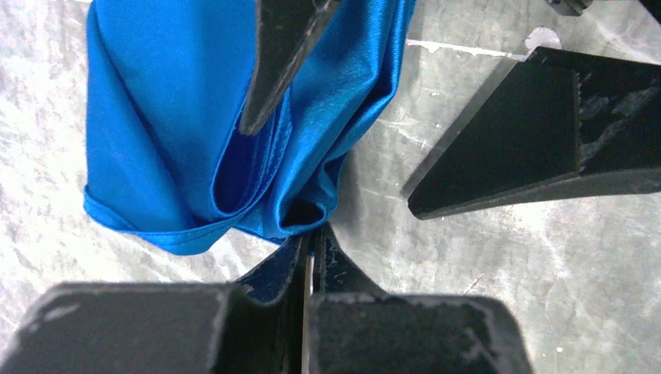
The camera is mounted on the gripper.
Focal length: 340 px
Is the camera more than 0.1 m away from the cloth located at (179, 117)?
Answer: Yes.
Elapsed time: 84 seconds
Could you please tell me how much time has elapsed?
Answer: The elapsed time is 84 seconds.
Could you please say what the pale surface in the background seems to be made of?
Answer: Possibly concrete or stone
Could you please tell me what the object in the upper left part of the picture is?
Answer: It is a piece of blue cloth.
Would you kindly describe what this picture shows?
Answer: A dark gripper at the bottom edge is pinching a crumpled blue cloth above a pale, scuffed surface, with black angular parts reaching in from the top and right.
